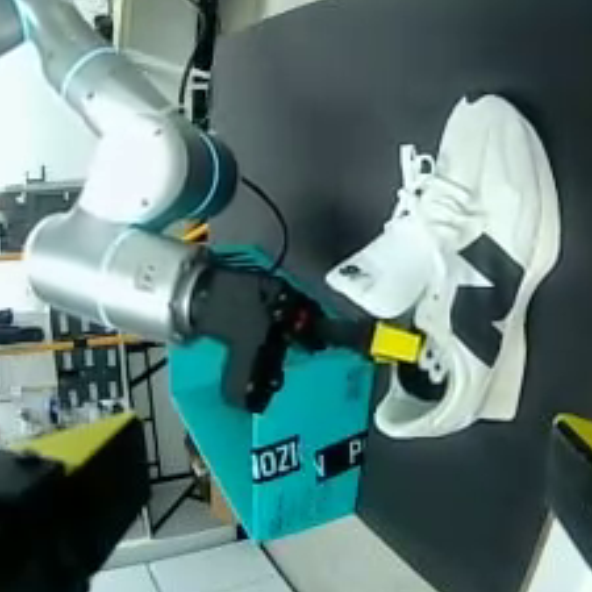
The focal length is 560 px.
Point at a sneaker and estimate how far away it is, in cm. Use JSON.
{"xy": [469, 243], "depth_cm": 41.5}
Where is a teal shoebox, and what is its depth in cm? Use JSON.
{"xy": [288, 461], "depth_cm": 62.4}
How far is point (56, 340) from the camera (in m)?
2.718
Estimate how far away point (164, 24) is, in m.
3.178
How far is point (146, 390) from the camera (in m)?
3.446
